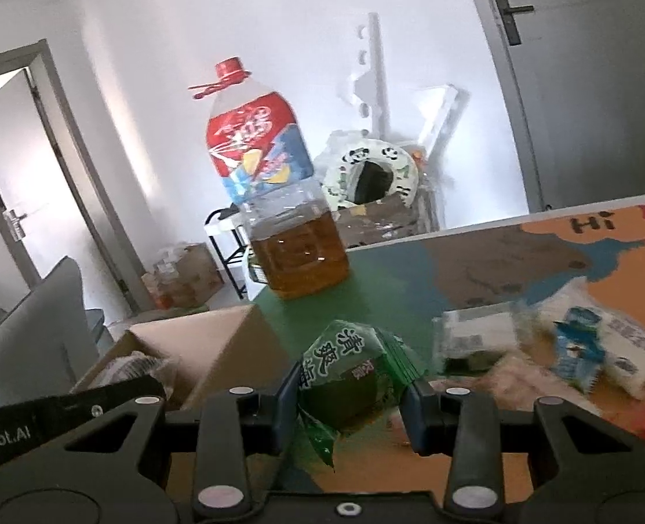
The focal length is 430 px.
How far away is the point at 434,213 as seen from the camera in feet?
6.281

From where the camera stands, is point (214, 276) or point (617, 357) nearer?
point (617, 357)

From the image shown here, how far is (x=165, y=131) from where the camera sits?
7.735 feet

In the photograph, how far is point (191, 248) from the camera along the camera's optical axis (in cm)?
262.5

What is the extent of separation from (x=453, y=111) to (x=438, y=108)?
11.0cm

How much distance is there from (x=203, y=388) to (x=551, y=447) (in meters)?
0.201

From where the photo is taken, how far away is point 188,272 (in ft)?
8.433

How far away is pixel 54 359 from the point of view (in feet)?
1.645

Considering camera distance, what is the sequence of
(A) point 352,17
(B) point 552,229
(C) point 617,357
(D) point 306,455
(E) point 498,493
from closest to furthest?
(E) point 498,493
(C) point 617,357
(D) point 306,455
(B) point 552,229
(A) point 352,17

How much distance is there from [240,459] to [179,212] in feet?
8.914

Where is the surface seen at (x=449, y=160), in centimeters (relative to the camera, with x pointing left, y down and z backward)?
(-56.4, -45.6, -184.1)

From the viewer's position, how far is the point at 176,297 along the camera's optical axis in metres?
2.649

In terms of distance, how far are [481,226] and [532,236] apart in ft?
0.272

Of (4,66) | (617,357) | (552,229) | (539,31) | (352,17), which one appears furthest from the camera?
(4,66)

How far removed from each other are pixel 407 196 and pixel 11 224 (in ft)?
9.156

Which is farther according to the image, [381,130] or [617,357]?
[381,130]

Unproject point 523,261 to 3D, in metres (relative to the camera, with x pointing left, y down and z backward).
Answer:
(-0.206, -0.001, -0.413)

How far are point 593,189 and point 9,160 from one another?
3530 millimetres

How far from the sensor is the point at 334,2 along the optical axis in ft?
5.478

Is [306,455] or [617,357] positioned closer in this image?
[617,357]

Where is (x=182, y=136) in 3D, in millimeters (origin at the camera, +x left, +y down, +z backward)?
(808, -717, -2327)

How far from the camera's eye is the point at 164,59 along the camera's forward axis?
2118mm

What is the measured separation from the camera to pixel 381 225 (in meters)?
1.770
